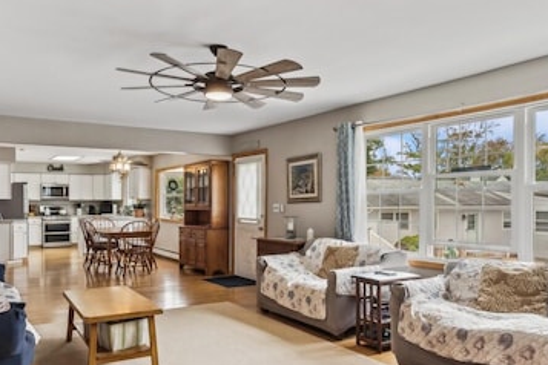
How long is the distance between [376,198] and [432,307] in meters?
2.26

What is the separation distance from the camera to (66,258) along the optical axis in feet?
32.7

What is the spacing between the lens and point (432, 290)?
3778 millimetres

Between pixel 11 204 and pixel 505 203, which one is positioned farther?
pixel 11 204

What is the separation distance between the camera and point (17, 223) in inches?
377

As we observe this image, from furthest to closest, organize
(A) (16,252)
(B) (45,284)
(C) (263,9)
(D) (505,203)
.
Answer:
(A) (16,252), (B) (45,284), (D) (505,203), (C) (263,9)

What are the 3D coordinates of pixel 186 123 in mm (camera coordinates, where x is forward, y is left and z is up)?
(6910, 1331, 877)

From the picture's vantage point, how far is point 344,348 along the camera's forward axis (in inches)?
159

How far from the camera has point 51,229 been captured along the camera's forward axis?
1219 centimetres

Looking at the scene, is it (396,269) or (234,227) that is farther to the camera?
(234,227)

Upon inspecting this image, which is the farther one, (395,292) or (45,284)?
(45,284)

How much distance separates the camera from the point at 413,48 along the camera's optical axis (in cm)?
375

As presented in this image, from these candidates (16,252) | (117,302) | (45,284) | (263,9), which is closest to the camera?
(263,9)

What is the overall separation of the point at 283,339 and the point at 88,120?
432 centimetres

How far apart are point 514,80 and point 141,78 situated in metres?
3.44

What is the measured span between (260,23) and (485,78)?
7.93ft

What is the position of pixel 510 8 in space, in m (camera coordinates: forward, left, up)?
(3.03, -1.49, 1.09)

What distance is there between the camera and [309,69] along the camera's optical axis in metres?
4.31

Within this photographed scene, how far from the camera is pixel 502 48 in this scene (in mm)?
3773

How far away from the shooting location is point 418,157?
202 inches

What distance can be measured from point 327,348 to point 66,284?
472 cm

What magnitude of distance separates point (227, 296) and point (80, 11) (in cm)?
428

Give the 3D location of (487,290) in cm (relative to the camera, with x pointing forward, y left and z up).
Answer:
(361, -167, -86)
